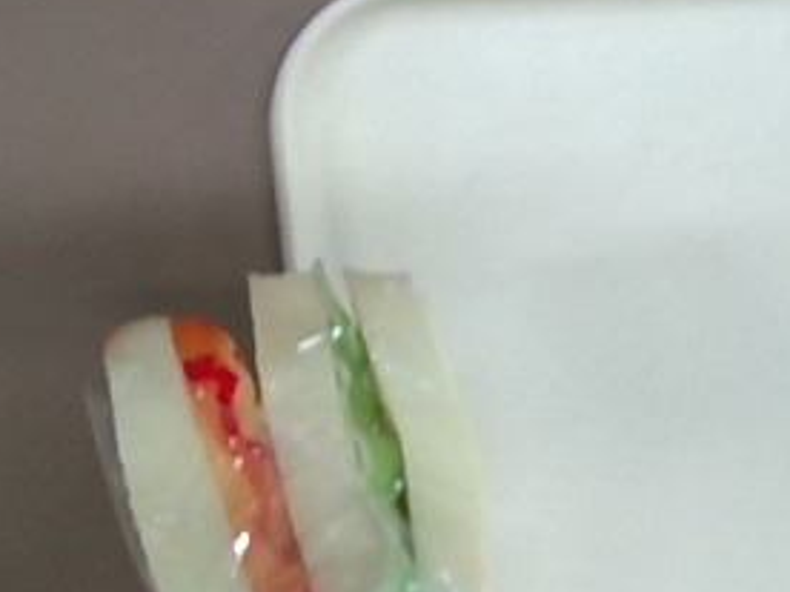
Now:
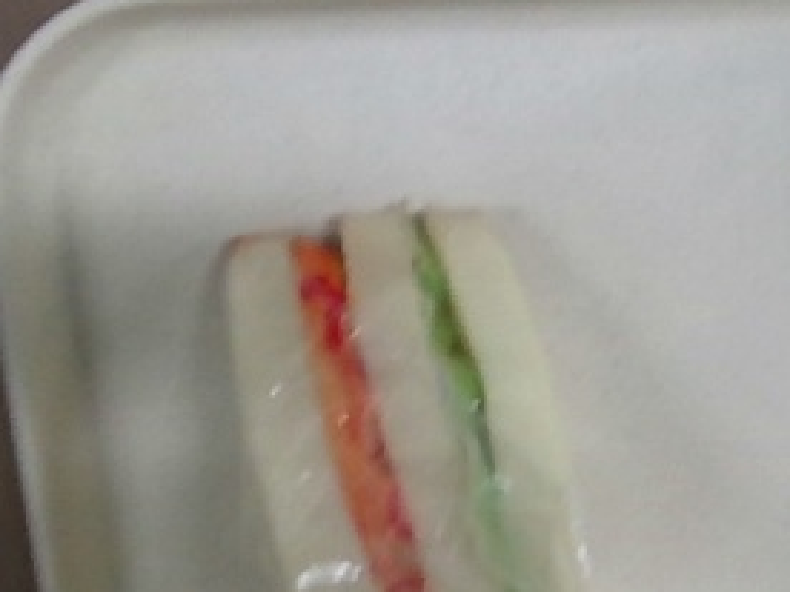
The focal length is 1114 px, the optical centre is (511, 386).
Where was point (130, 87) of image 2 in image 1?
[373, 53]
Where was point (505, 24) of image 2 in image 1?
[643, 6]
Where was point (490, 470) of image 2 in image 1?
moved
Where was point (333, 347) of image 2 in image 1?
moved
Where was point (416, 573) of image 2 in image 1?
moved
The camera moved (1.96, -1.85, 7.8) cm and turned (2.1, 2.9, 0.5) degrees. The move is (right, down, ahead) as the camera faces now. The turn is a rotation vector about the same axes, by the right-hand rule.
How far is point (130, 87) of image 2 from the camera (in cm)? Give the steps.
Same point in image 1: (373, 53)
Lens distortion: small
Corrected for the turn = (373, 53) rotated by (-2.1, -2.9, -0.5) degrees = (314, 96)
Shift in x = 314 − 130 = 184 px
Pixels from centre = 314 − 511 = -197 px
Depth = (focal length × move right − pixels from centre × move ahead) ÷ shift = (1114 × 1.96 − (-197) × 7.8) ÷ 184 = (2183.44 − (-1536.6)) ÷ 184 = 3720.04 ÷ 184 = 20.2 cm
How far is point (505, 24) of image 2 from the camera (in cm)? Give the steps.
Same point in image 1: (643, 6)
Lens distortion: small
Corrected for the turn = (643, 6) rotated by (-2.1, -2.9, -0.5) degrees = (582, 52)
Shift in x = 582 − 505 = 77 px
Pixels from centre = 582 − 511 = 71 px
Depth = (focal length × move right − pixels from centre × move ahead) ÷ shift = (1114 × 1.96 − 71 × 7.8) ÷ 77 = (2183.44 − 553.8) ÷ 77 = 1629.64 ÷ 77 = 21.2 cm
